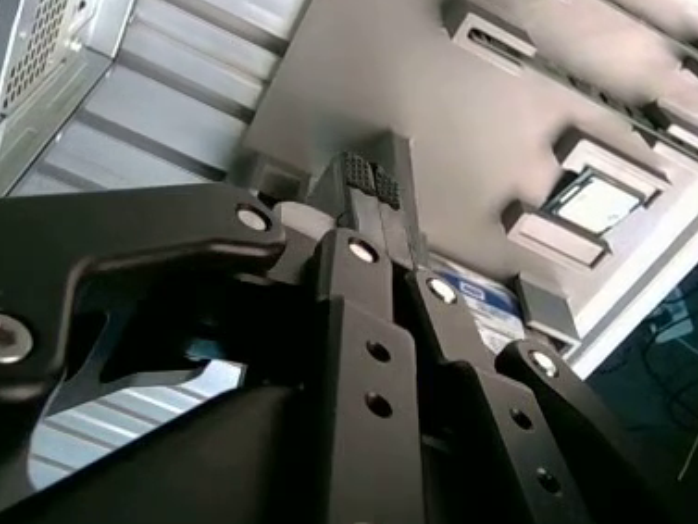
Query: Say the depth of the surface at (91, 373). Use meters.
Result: Around 0.095m.
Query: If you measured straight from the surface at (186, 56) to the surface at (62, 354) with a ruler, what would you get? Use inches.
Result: It comes to 12.1in.
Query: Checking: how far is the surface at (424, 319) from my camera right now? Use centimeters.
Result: The depth is 12.3cm.
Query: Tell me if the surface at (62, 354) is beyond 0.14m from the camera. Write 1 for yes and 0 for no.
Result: 0
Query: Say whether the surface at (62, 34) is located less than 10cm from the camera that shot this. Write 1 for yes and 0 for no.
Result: 0
